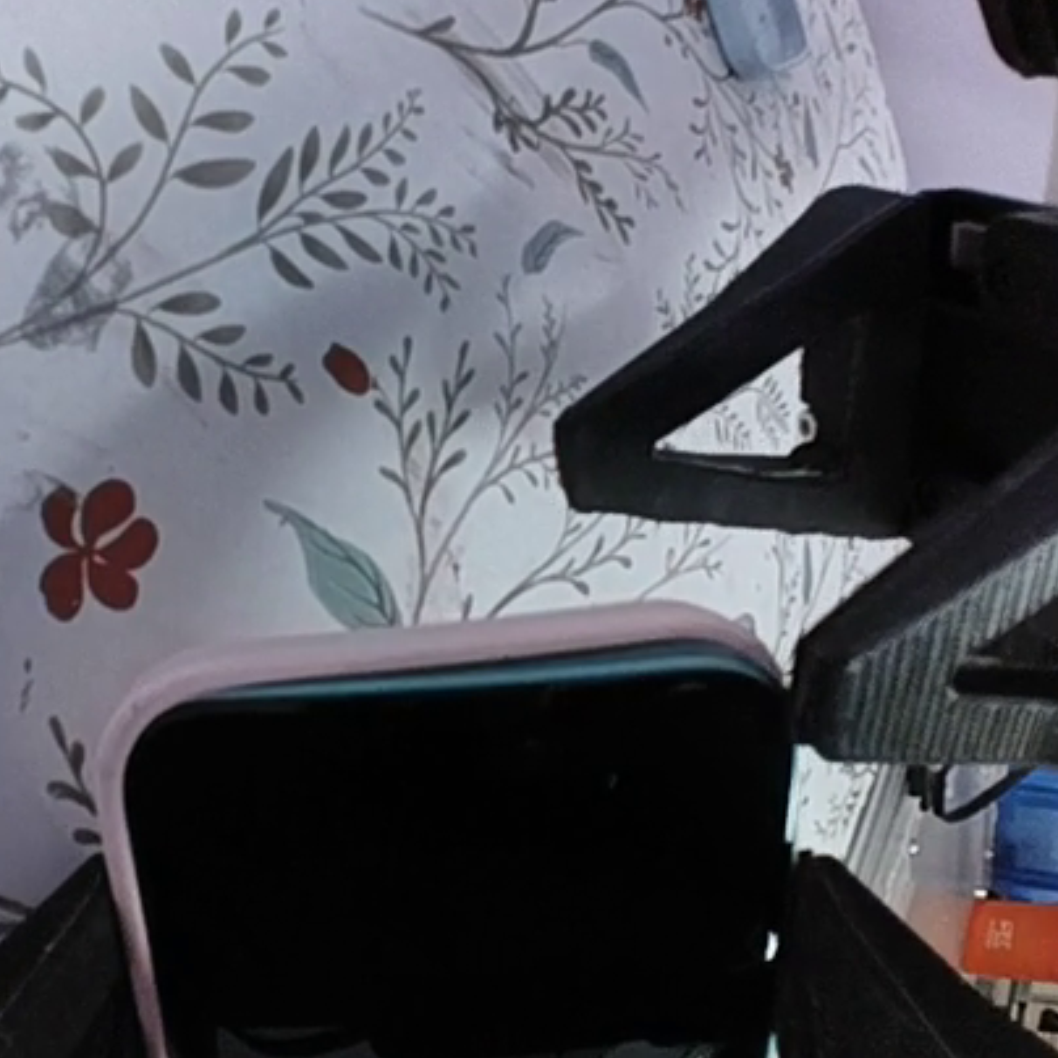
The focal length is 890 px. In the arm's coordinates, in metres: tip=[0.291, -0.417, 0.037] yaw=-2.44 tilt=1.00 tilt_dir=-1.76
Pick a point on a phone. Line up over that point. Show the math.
Phone: pixel (462, 839)
Going straight down, the gripper lands at: (461, 911)
Offset right in the image ≈ -0.008 m
Offset up in the image ≈ 0.012 m
Image right, in the arm's axes = (cos(yaw), sin(yaw)) = (cos(-2.44), sin(-2.44)) = (-0.764, -0.645)
Image up, in the arm's axes = (-sin(yaw), cos(yaw)) = (0.645, -0.764)
Move = offset right × image right + offset up × image up = -0.008 × (-0.764, -0.645) + 0.012 × (0.645, -0.764) = (0.014, -0.004) m
Target = tip + move = (0.291, -0.417) + (0.014, -0.004) = (0.305, -0.421) m
Distance to move = √(0.014² + (-0.004)²) = 0.015 m
Already lined up (within 0.02 m)? 0.015 < 0.02, so yes
